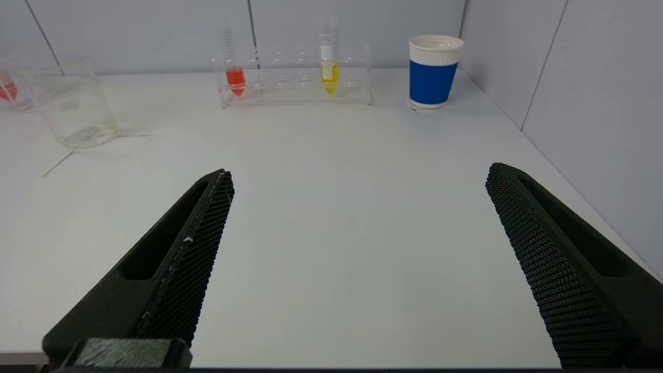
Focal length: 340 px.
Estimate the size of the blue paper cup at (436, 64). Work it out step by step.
Physical span ≈ 11.0 cm
Opposite edges: (436, 35), (436, 108)
Span in pixels = 108 - 35 = 73 px
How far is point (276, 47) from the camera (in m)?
0.657
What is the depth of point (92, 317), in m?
0.067
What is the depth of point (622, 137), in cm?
29.8
